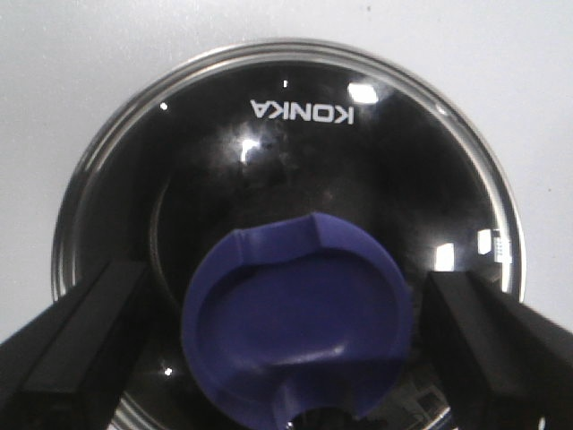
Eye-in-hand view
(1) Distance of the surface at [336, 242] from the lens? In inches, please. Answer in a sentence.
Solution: The estimated depth of the surface at [336, 242] from the camera is 4in.
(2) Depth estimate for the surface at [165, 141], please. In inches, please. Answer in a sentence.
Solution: Seen from the camera, the surface at [165, 141] lies at a depth of 6in.
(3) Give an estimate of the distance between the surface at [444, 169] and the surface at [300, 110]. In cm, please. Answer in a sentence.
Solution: Between the surface at [444, 169] and the surface at [300, 110], the distance is 6cm.
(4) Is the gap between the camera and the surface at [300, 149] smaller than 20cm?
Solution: yep
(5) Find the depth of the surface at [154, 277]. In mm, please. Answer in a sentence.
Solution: Along the camera's viewing axis, the surface at [154, 277] is 170mm out.
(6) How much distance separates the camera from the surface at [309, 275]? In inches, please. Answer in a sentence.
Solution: The surface at [309, 275] lies at roughly 5in from the camera.
